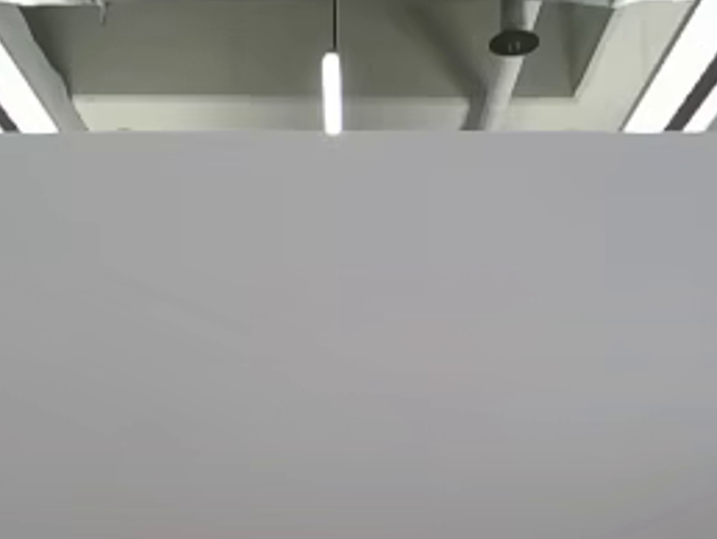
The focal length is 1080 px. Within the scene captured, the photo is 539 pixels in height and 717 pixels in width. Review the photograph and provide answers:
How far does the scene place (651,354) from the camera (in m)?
0.620

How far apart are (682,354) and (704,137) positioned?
13.0 cm

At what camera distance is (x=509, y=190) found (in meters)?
0.648

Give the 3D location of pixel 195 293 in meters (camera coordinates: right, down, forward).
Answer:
(-0.095, 0.014, 0.628)

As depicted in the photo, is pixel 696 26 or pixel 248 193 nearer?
pixel 248 193

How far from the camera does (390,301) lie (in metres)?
0.628

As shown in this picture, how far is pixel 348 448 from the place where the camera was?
604mm

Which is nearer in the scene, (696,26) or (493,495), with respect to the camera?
(493,495)

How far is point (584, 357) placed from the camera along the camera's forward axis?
620mm

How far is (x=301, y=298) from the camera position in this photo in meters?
0.628

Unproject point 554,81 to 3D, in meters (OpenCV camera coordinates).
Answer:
(0.762, -0.727, 4.475)

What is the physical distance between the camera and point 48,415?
0.608 m

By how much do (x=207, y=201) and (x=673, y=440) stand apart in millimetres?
299

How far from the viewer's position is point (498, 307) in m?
0.628

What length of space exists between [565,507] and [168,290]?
0.844 feet

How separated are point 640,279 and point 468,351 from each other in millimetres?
106

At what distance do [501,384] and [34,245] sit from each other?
0.937 feet

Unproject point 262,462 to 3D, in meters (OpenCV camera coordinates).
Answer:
(-0.055, 0.110, 0.602)

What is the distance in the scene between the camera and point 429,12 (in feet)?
12.627

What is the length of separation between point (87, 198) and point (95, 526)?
196 mm
